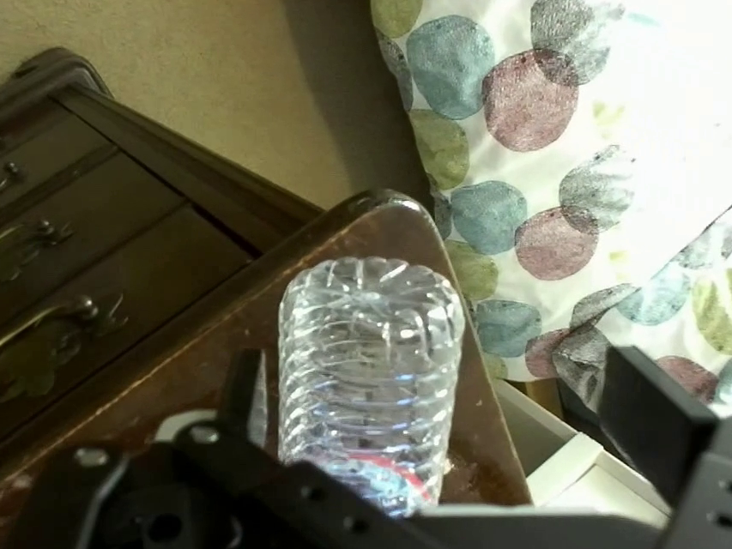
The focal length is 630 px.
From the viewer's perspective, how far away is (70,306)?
289 mm

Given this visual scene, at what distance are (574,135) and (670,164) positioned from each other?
6.65 inches

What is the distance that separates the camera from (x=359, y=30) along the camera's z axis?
1.132 m

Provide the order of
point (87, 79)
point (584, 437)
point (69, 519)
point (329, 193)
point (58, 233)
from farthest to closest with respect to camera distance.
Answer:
point (329, 193)
point (584, 437)
point (87, 79)
point (58, 233)
point (69, 519)

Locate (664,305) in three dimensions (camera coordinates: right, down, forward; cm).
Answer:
(44.4, 4.8, 97.6)

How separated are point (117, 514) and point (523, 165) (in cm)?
84.1

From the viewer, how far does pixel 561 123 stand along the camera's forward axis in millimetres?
838

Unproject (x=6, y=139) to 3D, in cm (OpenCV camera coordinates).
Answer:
(-39.0, -14.7, 65.9)

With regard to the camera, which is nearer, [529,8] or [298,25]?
[529,8]

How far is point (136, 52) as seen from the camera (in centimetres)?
93.8

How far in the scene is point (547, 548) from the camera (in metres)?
0.089

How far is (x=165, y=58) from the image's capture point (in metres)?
0.965

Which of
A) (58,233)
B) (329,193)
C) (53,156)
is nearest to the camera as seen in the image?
(58,233)

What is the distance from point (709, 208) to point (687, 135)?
14.7 cm

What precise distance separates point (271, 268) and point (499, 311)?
2.770ft

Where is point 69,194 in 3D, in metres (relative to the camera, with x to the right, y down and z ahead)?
(-0.217, -0.059, 0.447)

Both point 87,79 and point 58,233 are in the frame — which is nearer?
point 58,233

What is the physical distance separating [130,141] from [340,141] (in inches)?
28.34

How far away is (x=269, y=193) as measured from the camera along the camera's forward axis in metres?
0.335

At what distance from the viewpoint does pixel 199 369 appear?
0.229 meters

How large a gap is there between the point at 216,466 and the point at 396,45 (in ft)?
2.969

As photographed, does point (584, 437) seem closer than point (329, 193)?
Yes

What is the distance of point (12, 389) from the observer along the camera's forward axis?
10.32 inches
